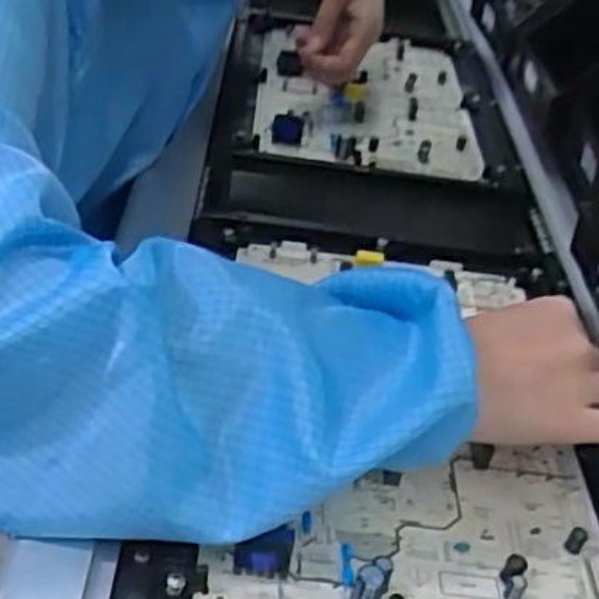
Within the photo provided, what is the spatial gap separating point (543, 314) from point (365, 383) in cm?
10.1

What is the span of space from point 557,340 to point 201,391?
6.95 inches

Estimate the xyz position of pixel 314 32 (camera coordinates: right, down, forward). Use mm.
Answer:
(12, -226, 732)

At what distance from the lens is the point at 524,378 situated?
16.52 inches

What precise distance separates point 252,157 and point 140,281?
0.360m

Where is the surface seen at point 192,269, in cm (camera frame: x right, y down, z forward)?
(-5.0, -1.4, 39.8)

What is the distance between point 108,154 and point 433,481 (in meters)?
0.335

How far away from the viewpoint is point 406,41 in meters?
0.933

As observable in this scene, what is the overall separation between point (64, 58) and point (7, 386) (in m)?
0.218

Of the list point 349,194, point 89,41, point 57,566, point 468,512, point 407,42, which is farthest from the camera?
point 407,42

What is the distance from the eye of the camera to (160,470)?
1.167ft

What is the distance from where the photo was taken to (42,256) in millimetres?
370

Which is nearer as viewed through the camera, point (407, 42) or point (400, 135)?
point (400, 135)

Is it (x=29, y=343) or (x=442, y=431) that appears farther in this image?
(x=442, y=431)

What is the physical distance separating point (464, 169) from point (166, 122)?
25.9cm

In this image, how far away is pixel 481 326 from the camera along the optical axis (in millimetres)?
421

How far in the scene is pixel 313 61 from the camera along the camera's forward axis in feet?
2.434

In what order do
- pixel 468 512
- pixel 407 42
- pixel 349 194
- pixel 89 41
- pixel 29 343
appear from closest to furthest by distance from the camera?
pixel 29 343 → pixel 468 512 → pixel 89 41 → pixel 349 194 → pixel 407 42

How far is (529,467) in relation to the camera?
467mm

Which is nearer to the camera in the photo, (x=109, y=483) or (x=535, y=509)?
(x=109, y=483)

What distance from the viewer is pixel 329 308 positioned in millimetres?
416

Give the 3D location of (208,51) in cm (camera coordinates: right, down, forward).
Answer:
(-6.4, -17.3, 60.1)

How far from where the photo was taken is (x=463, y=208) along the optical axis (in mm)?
706
